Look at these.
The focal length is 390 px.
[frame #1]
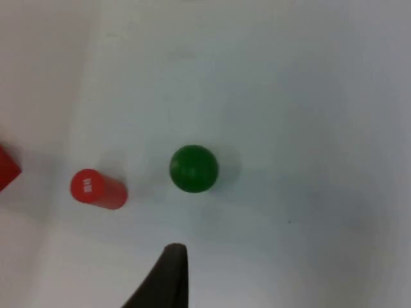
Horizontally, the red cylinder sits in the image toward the left.
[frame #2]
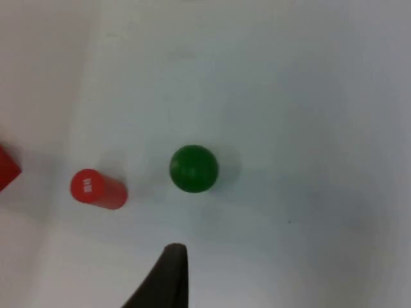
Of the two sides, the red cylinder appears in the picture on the left.
